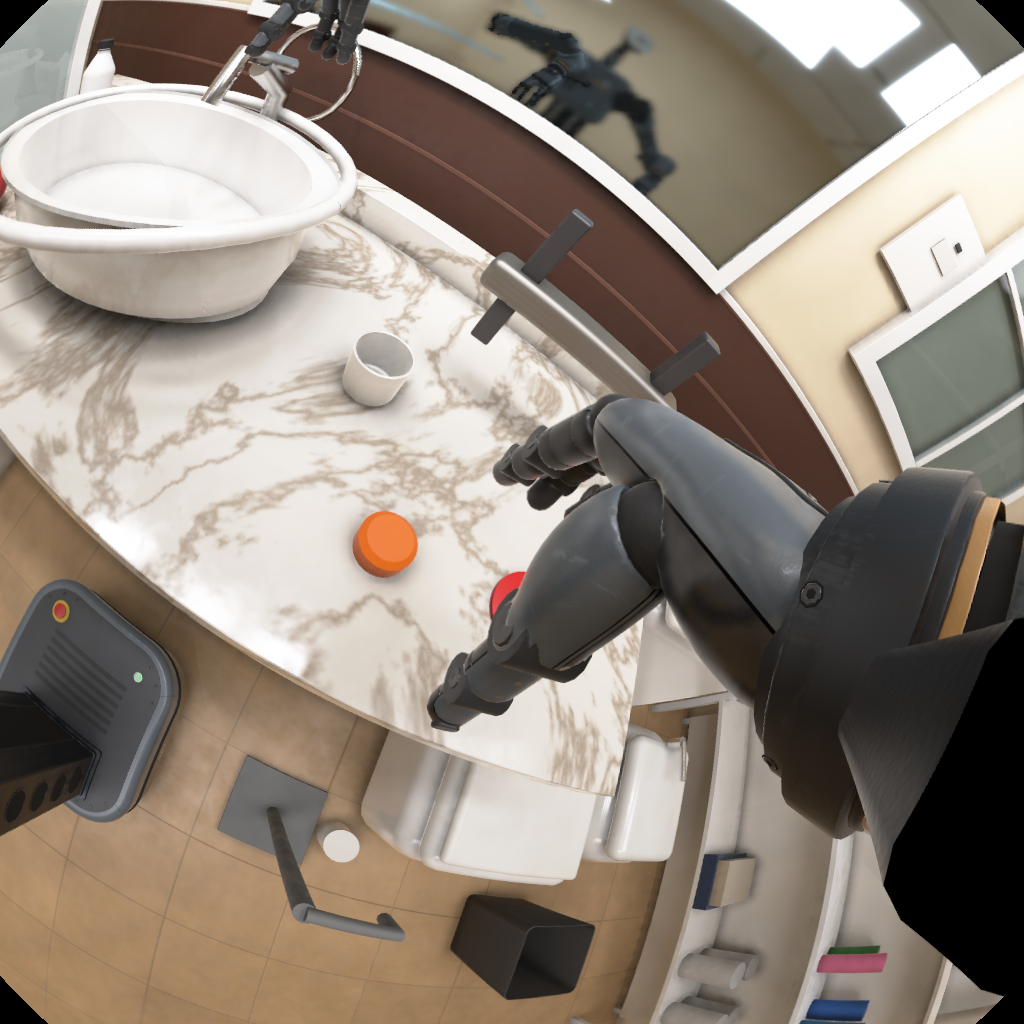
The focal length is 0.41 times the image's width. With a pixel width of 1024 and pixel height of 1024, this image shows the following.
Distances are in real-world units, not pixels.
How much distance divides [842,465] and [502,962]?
1585 millimetres

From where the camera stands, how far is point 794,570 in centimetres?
5.3

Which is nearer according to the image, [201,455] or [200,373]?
[201,455]

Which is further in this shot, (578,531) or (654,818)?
(654,818)

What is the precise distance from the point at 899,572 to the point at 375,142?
3.240 ft

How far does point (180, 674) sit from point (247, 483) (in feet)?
2.619

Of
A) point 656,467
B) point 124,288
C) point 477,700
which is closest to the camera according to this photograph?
point 656,467

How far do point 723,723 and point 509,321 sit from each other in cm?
159.2

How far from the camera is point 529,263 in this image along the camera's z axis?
0.353 m

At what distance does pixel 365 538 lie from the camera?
13.24 inches

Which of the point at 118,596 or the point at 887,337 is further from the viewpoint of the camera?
the point at 118,596

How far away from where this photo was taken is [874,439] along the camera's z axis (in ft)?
2.506

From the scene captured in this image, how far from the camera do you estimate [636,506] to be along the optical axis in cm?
8.5

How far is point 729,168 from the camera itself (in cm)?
47.4

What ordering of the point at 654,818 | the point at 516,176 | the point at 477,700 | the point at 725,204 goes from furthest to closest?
the point at 654,818
the point at 516,176
the point at 725,204
the point at 477,700

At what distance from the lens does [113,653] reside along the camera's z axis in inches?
21.21

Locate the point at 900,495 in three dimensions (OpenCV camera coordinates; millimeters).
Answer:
(53, -2, 40)

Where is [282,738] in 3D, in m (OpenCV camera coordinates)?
(-0.609, 0.601, 0.876)

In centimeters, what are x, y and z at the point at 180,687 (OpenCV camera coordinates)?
(-74.3, 39.3, 66.7)

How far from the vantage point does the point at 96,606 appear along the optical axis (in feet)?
1.795

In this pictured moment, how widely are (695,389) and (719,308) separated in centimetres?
20.4

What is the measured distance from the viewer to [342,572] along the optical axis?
0.338m

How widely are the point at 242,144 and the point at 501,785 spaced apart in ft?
3.799
